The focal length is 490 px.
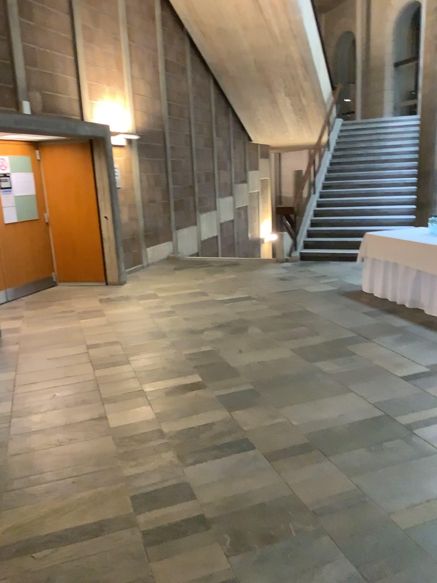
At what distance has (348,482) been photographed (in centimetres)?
243

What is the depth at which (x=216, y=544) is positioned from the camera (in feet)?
6.78

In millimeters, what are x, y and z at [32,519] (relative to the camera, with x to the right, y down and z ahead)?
(-881, 1077, 2281)

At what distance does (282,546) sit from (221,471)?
60 cm

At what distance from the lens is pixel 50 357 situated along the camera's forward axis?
4.32 m

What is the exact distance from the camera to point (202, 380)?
3.72m

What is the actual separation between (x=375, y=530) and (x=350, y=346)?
2310mm

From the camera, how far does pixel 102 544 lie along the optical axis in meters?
2.10

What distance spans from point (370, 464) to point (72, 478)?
5.17 feet

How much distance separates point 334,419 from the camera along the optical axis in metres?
3.04

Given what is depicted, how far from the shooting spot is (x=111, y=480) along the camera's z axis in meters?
2.54

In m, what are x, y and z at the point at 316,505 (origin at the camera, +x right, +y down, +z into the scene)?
(0.45, 1.01, 2.28)

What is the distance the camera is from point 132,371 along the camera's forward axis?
12.9ft

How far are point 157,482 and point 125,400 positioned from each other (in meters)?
1.01

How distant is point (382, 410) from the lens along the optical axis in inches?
123

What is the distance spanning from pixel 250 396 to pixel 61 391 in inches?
55.5

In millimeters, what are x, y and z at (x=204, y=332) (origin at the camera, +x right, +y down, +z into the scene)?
(-145, 425, 4840)
